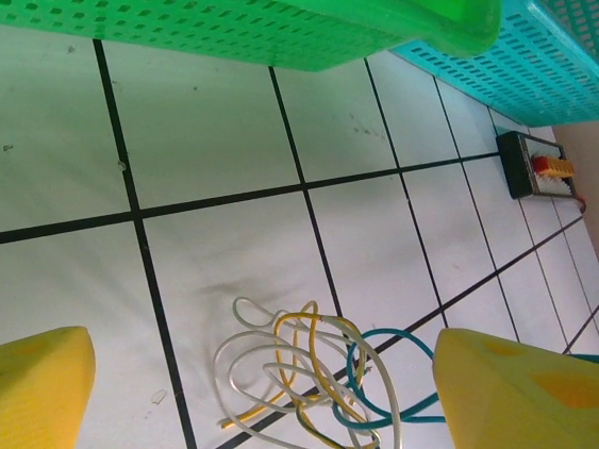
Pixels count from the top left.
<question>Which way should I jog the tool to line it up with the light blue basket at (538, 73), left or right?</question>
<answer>right</answer>
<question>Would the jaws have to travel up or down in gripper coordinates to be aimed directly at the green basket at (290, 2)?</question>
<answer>up</answer>
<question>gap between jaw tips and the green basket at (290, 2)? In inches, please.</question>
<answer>3.6in</answer>
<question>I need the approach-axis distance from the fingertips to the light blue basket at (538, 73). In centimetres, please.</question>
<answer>27.8cm</answer>
